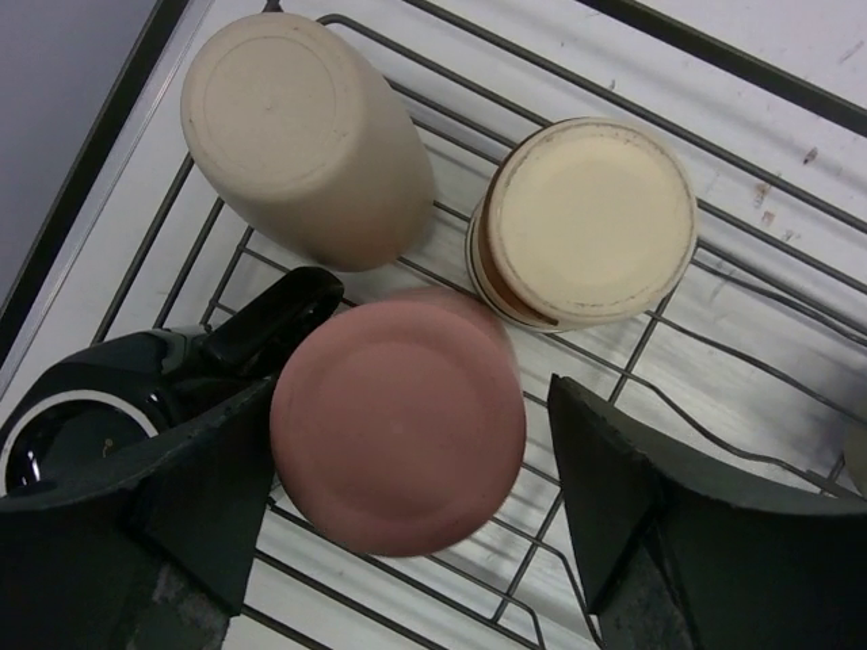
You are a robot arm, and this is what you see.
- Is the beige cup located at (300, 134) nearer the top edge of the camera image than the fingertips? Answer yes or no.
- Yes.
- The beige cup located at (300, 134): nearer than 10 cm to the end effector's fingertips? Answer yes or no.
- Yes.
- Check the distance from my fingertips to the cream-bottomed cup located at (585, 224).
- 7.7 cm.
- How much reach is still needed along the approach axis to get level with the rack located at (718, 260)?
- 12.2 cm.
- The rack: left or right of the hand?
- Right.
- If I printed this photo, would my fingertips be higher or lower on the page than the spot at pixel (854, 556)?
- Higher.
